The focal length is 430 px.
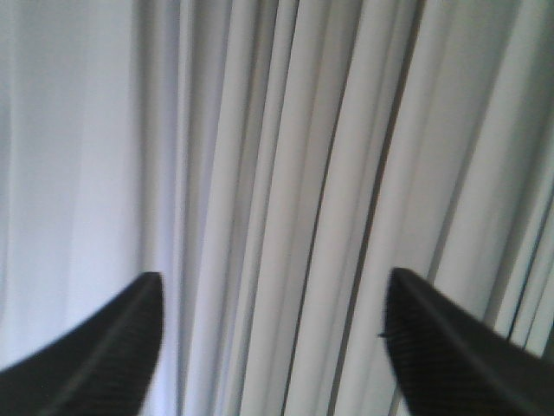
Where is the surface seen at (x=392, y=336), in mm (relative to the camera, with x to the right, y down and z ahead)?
(33, 42, 126)

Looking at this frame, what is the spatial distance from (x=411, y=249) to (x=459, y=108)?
0.996ft

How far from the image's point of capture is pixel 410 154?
841 mm

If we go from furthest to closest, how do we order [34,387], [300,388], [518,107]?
[300,388]
[518,107]
[34,387]

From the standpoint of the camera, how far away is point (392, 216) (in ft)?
2.847

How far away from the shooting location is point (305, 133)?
843 millimetres

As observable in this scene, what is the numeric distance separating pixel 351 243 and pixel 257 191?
0.236 meters

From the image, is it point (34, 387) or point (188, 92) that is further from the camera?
point (188, 92)

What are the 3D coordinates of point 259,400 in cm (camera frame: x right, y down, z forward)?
(-4.6, 49.0, 102.0)

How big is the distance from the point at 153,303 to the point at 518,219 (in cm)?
89.2

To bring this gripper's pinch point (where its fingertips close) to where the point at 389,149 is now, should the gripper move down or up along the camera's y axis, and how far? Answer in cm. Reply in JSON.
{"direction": "up", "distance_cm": 11.8}

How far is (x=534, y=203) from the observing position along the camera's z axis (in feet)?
2.664

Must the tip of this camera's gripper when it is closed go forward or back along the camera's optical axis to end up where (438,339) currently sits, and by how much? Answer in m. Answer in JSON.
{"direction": "back", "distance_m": 0.027}

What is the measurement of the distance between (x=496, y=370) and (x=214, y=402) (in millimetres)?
1151

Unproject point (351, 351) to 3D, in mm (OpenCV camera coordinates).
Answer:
(160, 348, 953)

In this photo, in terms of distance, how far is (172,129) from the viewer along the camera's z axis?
897 millimetres

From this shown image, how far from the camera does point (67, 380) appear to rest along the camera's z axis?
0.228ft

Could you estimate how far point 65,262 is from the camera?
912 millimetres

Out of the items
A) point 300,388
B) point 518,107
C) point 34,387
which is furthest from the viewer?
point 300,388

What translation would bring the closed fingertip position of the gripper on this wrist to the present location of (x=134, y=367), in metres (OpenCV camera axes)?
(-0.034, 0.010, -0.021)

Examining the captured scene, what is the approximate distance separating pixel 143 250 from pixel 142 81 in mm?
348

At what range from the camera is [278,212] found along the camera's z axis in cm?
88.2

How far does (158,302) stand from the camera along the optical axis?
0.382 ft

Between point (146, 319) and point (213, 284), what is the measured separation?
2.901 ft

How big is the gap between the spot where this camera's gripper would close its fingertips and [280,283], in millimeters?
835

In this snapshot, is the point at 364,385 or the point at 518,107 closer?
the point at 518,107

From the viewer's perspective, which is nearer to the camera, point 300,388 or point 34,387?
point 34,387
